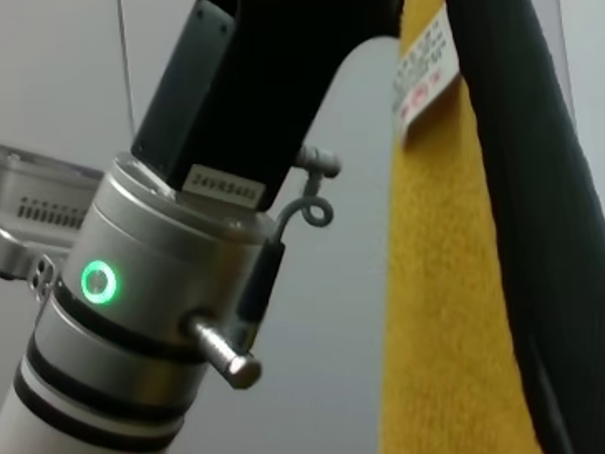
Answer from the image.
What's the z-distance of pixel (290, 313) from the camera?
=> Roughly 0.792 meters.
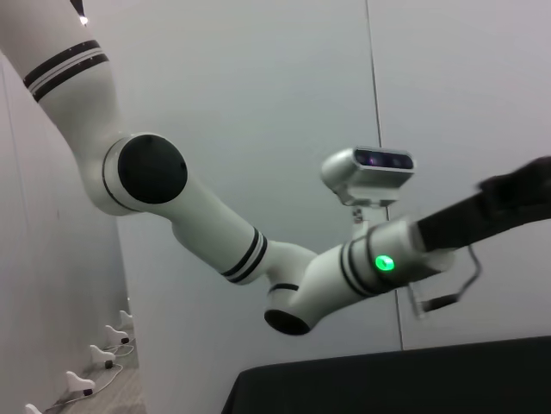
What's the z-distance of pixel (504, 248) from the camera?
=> Roughly 0.775 meters.
